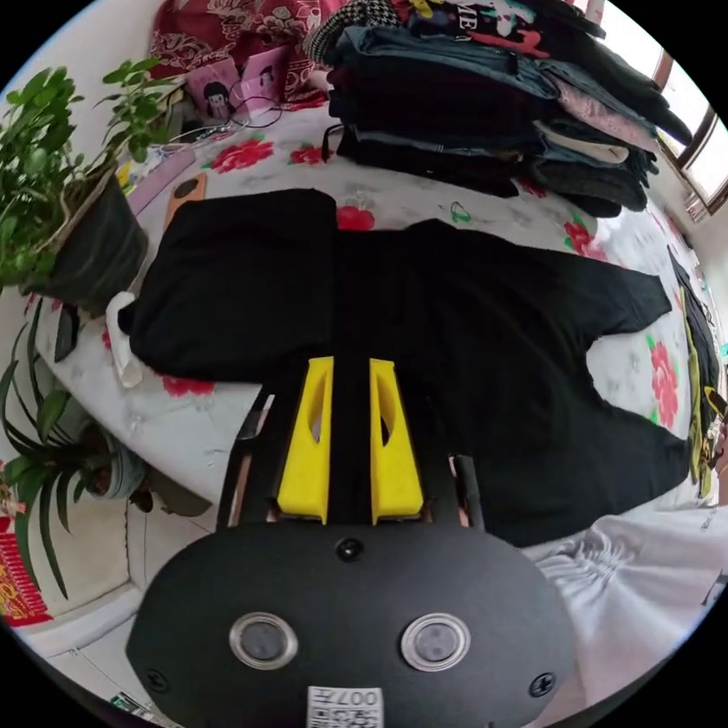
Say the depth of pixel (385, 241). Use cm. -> 26.3
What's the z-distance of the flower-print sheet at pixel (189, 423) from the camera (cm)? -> 21.0
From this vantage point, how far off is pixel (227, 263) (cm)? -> 23.5
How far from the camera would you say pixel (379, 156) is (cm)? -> 29.9
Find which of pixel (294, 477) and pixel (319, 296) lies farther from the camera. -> pixel (319, 296)
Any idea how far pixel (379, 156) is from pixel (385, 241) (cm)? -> 18.4
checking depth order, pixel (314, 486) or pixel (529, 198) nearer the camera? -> pixel (314, 486)
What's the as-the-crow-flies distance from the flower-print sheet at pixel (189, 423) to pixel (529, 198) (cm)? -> 63.7
